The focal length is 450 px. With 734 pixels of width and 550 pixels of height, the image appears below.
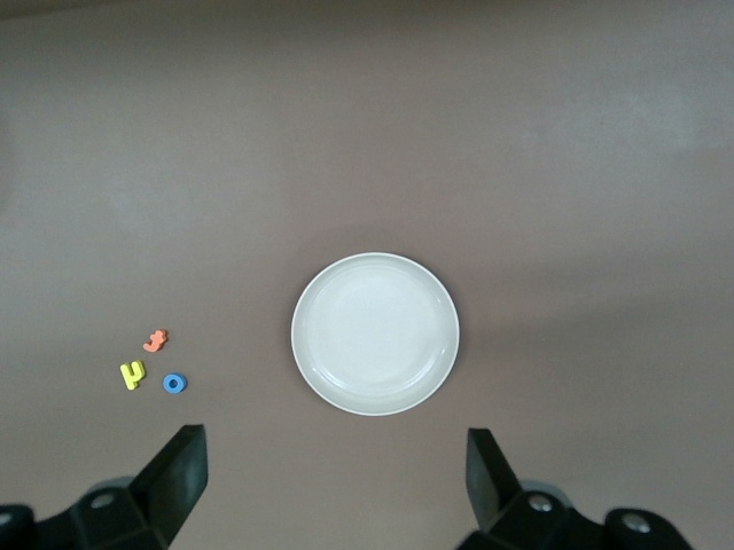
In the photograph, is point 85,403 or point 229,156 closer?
point 229,156

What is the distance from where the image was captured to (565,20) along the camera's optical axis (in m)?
0.50

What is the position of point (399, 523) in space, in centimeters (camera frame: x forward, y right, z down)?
(58.1, 3.9, 32.5)

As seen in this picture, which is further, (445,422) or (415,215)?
(445,422)

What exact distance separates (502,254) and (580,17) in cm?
28.0

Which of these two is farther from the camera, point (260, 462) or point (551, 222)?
point (260, 462)

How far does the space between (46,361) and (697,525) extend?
2.841ft

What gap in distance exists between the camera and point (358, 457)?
0.57 m

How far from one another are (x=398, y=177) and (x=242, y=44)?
0.23m

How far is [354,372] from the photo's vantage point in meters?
0.55

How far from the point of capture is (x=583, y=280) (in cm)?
53.7

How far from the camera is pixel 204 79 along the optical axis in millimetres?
505

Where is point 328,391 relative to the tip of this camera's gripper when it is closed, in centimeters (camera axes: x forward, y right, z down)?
(37.8, -4.0, 8.0)

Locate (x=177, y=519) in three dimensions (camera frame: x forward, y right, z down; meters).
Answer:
(0.125, -0.055, 0.069)

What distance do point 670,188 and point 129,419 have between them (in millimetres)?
725

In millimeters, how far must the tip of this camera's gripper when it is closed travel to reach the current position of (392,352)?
385

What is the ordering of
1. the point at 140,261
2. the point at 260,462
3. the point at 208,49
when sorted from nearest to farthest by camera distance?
the point at 208,49, the point at 140,261, the point at 260,462

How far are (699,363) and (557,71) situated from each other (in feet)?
1.31

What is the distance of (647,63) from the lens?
0.50 metres

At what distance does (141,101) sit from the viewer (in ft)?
1.67

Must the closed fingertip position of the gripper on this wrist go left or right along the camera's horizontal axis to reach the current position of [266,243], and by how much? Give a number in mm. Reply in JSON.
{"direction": "left", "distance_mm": 113}

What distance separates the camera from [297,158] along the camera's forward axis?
1.699 feet

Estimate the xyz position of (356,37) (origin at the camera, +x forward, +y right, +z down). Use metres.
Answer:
(0.499, -0.016, -0.271)

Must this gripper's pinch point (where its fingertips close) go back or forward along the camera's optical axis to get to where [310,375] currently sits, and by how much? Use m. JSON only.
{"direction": "forward", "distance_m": 0.373}

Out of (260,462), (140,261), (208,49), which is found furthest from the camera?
(260,462)

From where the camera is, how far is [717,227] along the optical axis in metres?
0.53

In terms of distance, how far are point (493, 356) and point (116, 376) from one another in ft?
1.55
